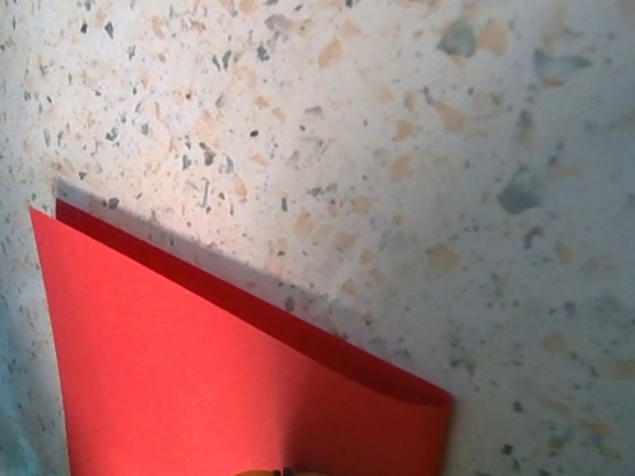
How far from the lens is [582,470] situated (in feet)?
0.207

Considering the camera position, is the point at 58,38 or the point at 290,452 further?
the point at 58,38

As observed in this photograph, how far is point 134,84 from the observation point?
10.2 centimetres

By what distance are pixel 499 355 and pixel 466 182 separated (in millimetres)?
20

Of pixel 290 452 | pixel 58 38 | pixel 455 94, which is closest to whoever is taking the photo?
pixel 455 94

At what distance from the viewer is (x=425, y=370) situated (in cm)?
7.4

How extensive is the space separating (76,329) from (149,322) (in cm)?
3.2

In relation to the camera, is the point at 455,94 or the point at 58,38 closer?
the point at 455,94

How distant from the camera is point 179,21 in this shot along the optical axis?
9.2 cm

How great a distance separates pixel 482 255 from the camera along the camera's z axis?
0.218ft

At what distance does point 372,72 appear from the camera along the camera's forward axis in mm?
71

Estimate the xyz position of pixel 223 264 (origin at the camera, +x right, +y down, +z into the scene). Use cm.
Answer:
(-1.5, 0.4, 9.5)

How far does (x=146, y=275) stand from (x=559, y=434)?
0.073 metres

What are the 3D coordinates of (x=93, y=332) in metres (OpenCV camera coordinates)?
(-0.049, 0.021, 0.126)

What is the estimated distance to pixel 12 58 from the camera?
12.9 cm

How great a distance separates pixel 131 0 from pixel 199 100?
0.075 feet

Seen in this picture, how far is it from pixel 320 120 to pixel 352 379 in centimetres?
3.4

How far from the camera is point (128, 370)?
0.119 metres

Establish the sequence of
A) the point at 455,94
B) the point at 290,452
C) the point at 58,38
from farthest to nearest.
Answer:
the point at 58,38 → the point at 290,452 → the point at 455,94

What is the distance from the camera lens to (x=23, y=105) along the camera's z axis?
0.426 feet

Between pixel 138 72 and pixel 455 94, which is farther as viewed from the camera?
pixel 138 72

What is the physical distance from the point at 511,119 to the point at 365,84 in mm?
18

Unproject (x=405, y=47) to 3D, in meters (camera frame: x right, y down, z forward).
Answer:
(0.010, -0.021, 0.068)
